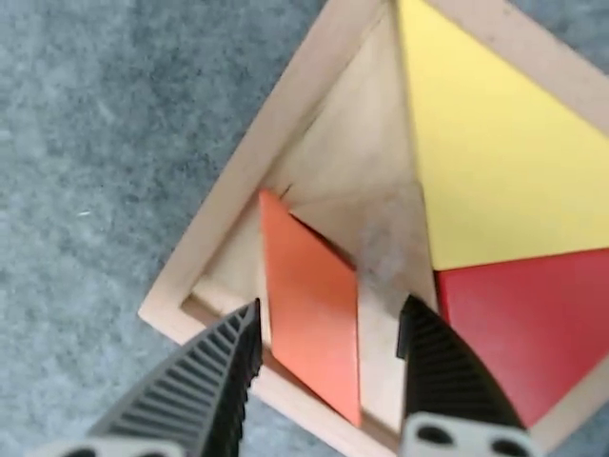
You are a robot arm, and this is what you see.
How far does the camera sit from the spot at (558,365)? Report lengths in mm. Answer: 117 millimetres
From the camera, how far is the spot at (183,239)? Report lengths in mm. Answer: 117 millimetres
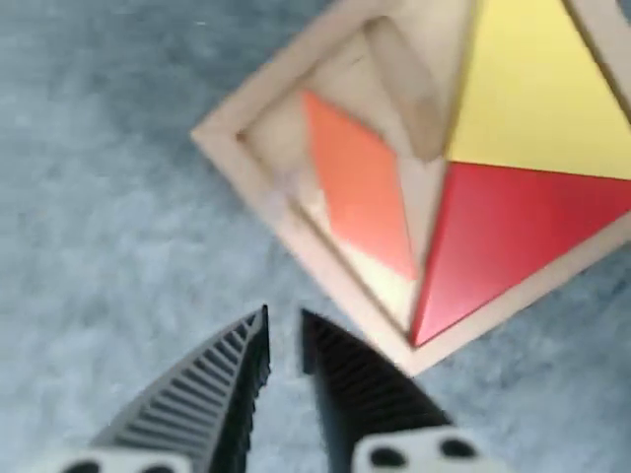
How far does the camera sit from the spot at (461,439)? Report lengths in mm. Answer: 72 millimetres
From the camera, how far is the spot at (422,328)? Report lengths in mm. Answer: 168 millimetres
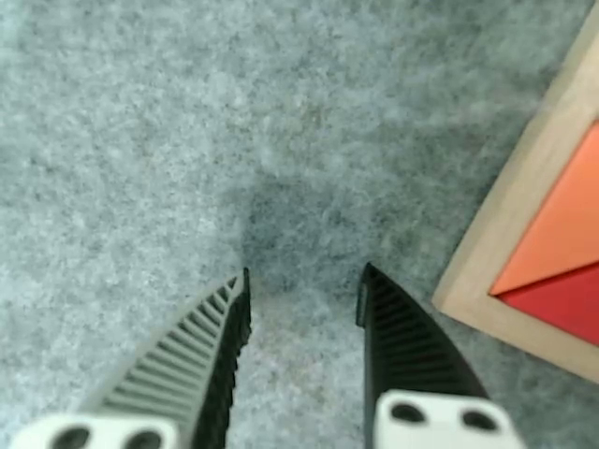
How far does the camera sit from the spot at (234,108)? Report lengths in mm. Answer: 106 millimetres
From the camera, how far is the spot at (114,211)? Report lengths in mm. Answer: 114 millimetres
